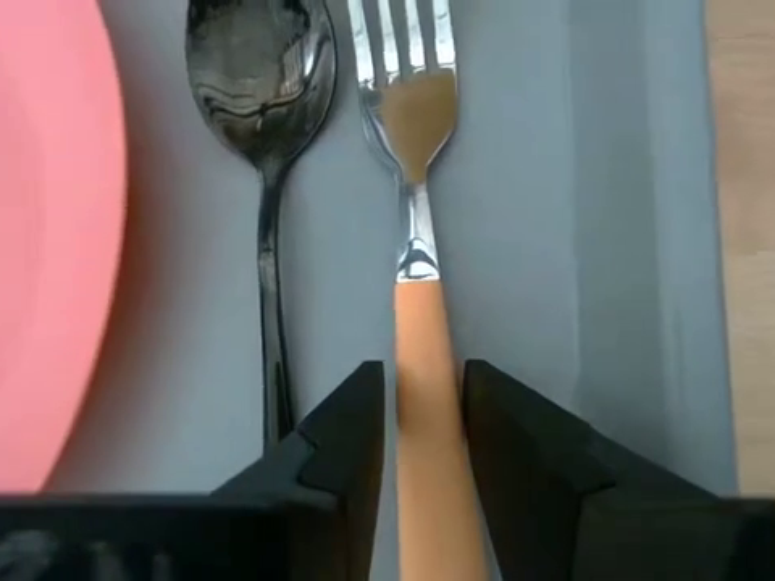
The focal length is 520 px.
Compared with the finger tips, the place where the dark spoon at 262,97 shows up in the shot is higher.
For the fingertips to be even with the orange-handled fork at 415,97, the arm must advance 0.034 m.
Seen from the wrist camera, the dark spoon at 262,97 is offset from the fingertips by 0.040 m to the left.
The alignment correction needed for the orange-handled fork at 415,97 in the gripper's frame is 0.002 m to the left and 0.055 m up.
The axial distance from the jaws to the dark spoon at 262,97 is 0.041 m.
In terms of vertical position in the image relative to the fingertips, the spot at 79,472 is further down.
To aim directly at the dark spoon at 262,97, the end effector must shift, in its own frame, up.
